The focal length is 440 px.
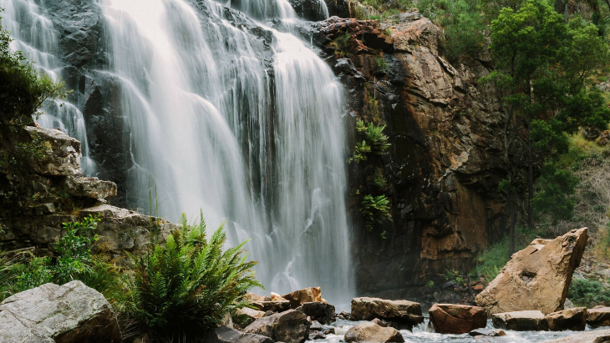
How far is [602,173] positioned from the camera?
835 inches

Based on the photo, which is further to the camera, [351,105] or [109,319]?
[351,105]

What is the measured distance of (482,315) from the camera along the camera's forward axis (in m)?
9.27

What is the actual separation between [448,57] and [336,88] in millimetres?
6997

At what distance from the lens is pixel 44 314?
3600 mm

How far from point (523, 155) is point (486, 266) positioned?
6.74m

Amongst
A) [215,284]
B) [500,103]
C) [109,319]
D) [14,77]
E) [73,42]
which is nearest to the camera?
[109,319]

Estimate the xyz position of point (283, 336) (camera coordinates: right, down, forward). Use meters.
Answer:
(-0.32, 2.46, 6.48)

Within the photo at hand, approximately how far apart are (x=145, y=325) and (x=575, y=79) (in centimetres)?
2030

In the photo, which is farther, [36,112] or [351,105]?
[351,105]

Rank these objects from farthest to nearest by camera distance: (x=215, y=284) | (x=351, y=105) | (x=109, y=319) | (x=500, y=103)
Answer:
(x=500, y=103)
(x=351, y=105)
(x=215, y=284)
(x=109, y=319)

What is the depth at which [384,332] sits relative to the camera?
7.44 m

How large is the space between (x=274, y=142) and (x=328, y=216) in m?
3.44

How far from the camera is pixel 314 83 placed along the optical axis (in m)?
17.5

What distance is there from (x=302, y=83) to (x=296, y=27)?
12.7 ft

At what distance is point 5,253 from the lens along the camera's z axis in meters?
5.43

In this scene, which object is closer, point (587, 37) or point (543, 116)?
point (587, 37)

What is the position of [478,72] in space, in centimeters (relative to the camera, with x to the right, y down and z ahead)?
(866, -497, 2183)

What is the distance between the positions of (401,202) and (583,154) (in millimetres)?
10224

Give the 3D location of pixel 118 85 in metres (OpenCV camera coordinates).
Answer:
(-5.39, -2.49, 12.62)

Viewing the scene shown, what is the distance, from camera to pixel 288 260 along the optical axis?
14.9 metres

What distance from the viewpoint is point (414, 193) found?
18.1m

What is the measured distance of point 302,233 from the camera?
15.6 metres
